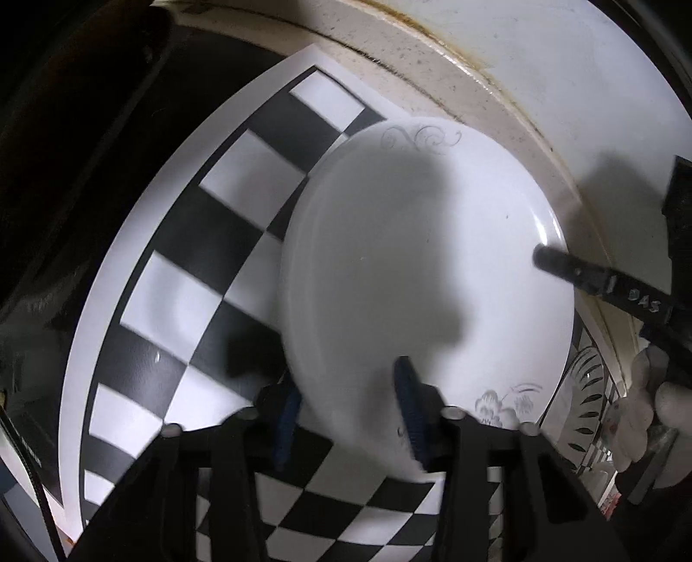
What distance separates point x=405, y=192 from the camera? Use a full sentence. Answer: The camera sees point x=405, y=192 at a depth of 5.0 inches.
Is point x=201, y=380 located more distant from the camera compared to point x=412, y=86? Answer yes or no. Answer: No.
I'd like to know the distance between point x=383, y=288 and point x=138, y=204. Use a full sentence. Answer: Taking depth into account, point x=383, y=288 and point x=138, y=204 are 4.9 inches apart.
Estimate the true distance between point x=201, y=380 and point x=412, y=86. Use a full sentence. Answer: The estimated distance from point x=412, y=86 to point x=201, y=380 is 8.4 inches.
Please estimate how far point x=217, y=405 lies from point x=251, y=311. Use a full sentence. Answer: Between point x=217, y=405 and point x=251, y=311, the distance is 1.8 inches.
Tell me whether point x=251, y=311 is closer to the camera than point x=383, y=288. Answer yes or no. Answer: Yes.
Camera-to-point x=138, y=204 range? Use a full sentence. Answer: The camera depth at point x=138, y=204 is 3.4 inches.
